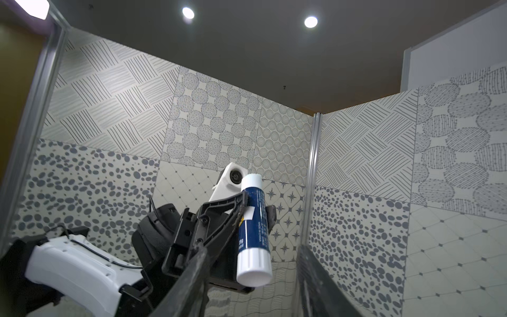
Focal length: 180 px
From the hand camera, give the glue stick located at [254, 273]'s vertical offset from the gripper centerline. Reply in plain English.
3.1 cm down in the tool frame.

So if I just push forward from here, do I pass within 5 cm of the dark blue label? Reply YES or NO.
YES

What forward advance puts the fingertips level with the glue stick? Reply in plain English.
1.1 cm.

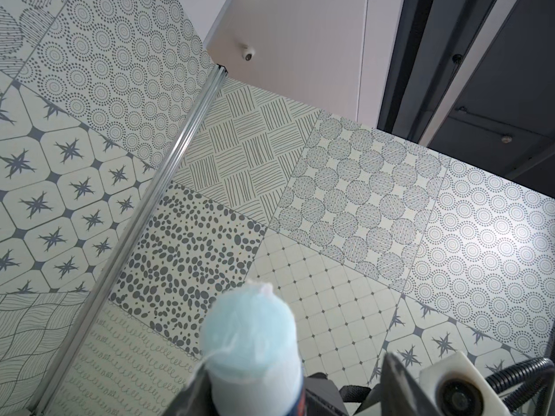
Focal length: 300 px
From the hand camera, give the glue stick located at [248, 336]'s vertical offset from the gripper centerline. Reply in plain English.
3.2 cm up in the tool frame.

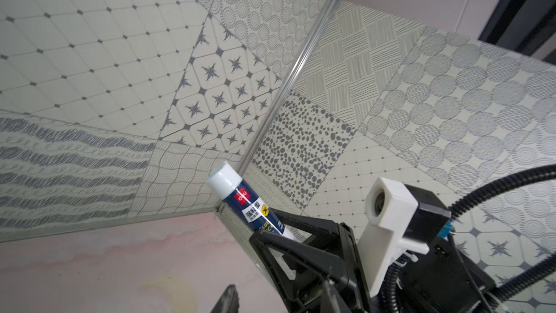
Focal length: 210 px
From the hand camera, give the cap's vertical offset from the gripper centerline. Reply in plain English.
1.4 cm up in the tool frame.

